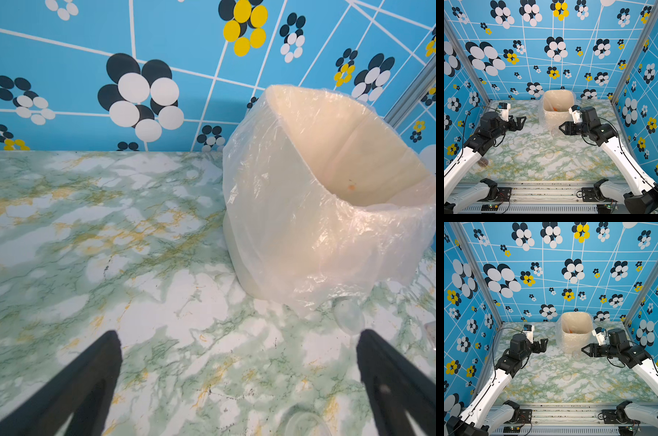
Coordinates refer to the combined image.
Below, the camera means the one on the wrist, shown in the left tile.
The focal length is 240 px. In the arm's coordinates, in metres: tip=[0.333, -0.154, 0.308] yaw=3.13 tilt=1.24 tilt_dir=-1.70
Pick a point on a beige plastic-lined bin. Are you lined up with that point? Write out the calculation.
Beige plastic-lined bin: at (289, 233)
Where the gripper would land if it went straight down: (159, 416)
Gap right in the picture ≈ 0.081 m
Gap up in the picture ≈ 0.118 m
Picture right, in the arm's axes = (cos(yaw), sin(yaw)) = (cos(3.13), sin(3.13)) = (-1.000, 0.012)
Picture up, in the arm's axes = (-sin(yaw), cos(yaw)) = (-0.012, -1.000)
Move = gap right * picture right + gap up * picture up = 0.081 * (-1.000, 0.012) + 0.118 * (-0.012, -1.000) = (-0.082, -0.117) m
Goal = tip + move = (0.333, -0.154) + (-0.082, -0.117) = (0.251, -0.271) m
Length of the move = sqrt((-0.082)^2 + (-0.117)^2) = 0.143 m
Lined up (within 0.02 m)? 0.143 >= 0.02, so no
